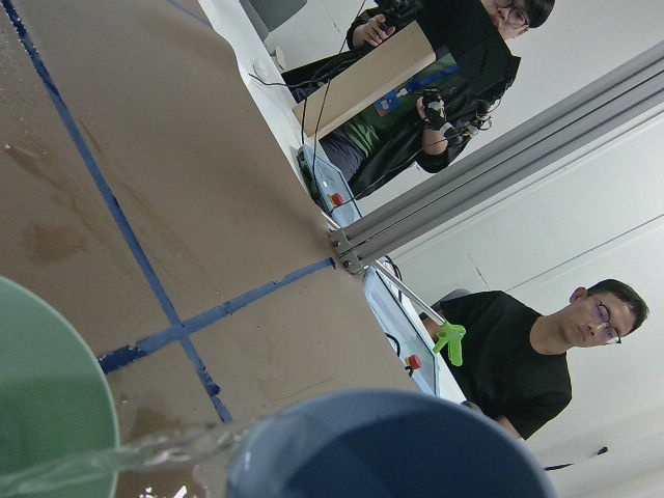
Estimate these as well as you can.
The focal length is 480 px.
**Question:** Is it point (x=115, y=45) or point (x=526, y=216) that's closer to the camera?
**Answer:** Point (x=115, y=45)

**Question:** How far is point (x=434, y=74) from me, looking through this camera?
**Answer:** 155.9 centimetres

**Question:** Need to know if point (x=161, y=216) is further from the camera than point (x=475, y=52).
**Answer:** No

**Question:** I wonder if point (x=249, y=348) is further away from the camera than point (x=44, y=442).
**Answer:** Yes

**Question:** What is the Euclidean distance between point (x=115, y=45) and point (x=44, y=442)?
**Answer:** 36.5 centimetres

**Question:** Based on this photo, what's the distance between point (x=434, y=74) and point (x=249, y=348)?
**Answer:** 140.3 centimetres

